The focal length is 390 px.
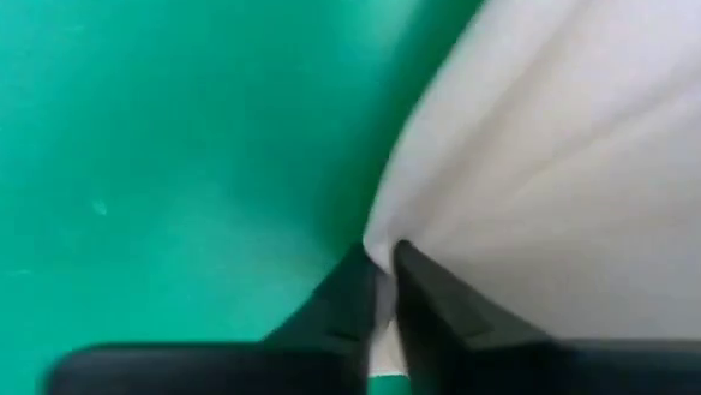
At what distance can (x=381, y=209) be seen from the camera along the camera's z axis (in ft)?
0.31

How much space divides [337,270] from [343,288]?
0.01m

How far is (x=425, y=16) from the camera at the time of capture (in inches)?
3.03

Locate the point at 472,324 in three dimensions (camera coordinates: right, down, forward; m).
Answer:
(0.019, 0.020, 0.062)

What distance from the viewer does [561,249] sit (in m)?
0.11

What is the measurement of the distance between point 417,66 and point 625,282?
3.83 inches

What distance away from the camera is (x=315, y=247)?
9.9 centimetres

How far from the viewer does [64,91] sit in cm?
7.2

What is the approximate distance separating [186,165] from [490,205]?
7.5cm

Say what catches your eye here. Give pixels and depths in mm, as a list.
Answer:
- green mat [137, 142]: 79 mm

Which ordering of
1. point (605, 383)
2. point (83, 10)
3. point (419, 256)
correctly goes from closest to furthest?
1. point (605, 383)
2. point (83, 10)
3. point (419, 256)

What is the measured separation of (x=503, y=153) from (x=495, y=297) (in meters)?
0.04

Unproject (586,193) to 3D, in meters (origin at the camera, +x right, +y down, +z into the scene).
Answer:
(0.063, -0.001, 0.104)

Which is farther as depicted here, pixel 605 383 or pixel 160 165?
pixel 160 165

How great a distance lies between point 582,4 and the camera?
7.9cm

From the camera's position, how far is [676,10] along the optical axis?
82mm

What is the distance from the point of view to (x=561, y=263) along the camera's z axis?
0.11 metres

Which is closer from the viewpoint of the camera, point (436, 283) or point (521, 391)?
point (521, 391)
